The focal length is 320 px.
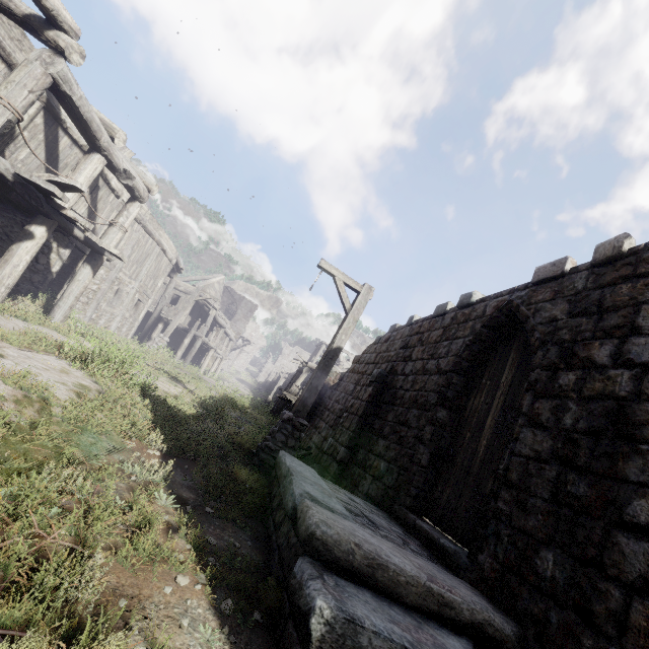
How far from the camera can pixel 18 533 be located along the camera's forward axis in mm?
2004

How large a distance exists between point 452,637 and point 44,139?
13208mm

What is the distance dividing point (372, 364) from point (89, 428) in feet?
27.4

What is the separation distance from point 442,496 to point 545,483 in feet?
7.07

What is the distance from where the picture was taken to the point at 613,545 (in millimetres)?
2859

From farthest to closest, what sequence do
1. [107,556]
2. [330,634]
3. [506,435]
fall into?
[506,435] > [107,556] > [330,634]

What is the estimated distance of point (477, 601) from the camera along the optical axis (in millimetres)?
3070

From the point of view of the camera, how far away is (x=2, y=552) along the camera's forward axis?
1799 millimetres

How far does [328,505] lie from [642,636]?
2.64m

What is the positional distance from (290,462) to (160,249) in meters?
16.7

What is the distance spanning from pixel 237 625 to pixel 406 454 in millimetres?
4752

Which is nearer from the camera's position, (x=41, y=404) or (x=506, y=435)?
(x=41, y=404)

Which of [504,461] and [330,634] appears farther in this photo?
[504,461]

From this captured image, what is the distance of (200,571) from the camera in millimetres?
2646

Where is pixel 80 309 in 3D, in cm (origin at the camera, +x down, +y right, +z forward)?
(-62, -1027, 1366)

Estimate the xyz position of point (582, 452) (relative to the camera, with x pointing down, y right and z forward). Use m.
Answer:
(1.39, 2.80, 3.52)

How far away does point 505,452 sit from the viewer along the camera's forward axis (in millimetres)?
4430

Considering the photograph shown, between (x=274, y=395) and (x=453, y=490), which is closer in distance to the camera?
(x=453, y=490)

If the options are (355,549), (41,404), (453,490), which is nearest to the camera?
(355,549)

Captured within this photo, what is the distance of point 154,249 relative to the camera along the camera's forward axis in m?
17.2

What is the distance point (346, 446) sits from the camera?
845 cm

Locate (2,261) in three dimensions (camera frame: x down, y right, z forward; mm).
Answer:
(-1396, -7093, 7148)

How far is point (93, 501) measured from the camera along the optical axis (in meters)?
2.76
